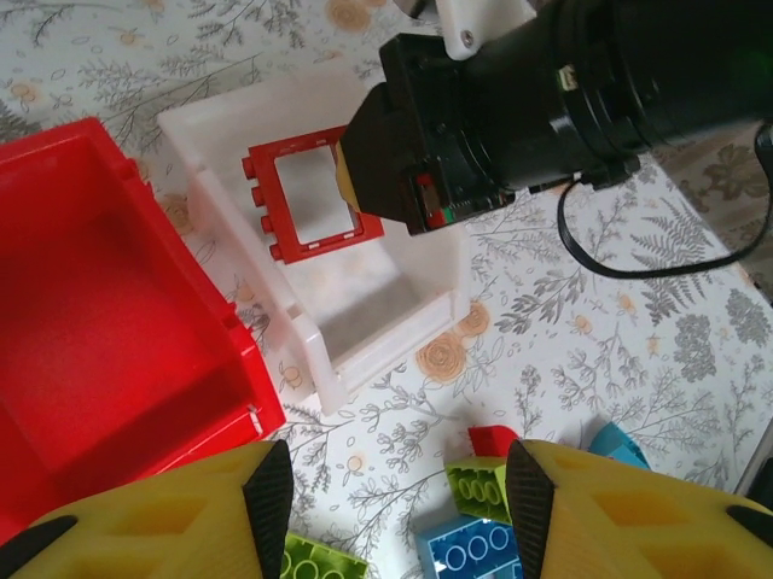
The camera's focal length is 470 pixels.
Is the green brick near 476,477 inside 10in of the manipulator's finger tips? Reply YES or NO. YES
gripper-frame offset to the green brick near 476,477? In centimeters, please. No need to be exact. 5cm to the right, then 16cm down, then 14cm forward
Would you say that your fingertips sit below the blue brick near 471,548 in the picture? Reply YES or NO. NO
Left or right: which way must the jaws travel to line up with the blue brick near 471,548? right
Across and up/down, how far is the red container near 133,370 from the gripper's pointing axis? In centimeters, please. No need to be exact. 15cm to the left, then 9cm down
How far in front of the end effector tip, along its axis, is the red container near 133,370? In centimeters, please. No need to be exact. ~15cm
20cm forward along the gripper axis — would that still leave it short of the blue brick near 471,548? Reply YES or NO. NO
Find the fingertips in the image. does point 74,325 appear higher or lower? higher
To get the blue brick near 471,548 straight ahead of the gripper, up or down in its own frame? down
